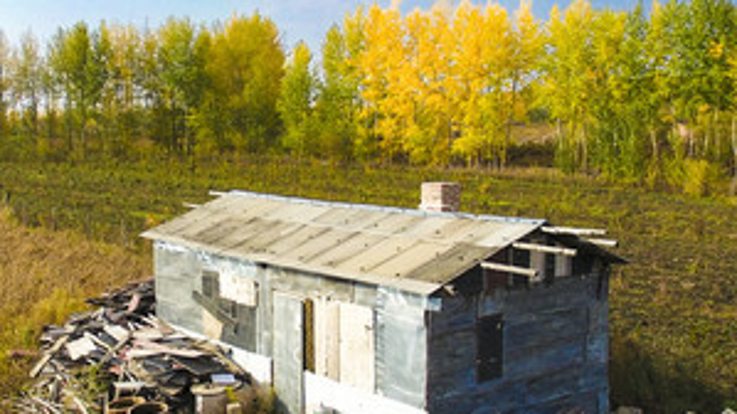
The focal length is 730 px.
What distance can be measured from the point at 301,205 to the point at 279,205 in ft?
1.61

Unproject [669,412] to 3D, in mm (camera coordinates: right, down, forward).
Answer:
(4409, 3117, 12003)

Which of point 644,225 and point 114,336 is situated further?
point 644,225

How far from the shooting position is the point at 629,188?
40.7m

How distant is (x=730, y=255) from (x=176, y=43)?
44.3m

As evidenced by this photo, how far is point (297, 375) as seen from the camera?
1052cm

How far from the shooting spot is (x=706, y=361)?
559 inches

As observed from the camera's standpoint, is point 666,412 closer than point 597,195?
Yes

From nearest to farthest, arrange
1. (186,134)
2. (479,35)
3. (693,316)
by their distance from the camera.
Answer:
(693,316) < (479,35) < (186,134)

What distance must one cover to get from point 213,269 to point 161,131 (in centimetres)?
5046

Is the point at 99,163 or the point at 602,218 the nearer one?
the point at 602,218

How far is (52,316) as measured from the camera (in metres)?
14.2

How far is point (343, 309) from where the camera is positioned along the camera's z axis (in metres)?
9.93

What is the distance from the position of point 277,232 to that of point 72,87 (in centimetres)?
5256

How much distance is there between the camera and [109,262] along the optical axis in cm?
1842

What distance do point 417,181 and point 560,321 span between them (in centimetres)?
3310

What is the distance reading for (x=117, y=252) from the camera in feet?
63.9

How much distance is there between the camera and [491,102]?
47693 mm

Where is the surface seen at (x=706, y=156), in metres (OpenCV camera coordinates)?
(17.28, -2.61, 42.54)

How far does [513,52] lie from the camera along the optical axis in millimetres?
48698

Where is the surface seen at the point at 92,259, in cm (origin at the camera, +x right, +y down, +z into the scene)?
(-739, 142, 1866)

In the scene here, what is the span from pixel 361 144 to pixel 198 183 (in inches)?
561

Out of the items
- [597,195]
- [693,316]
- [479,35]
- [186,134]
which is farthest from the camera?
[186,134]
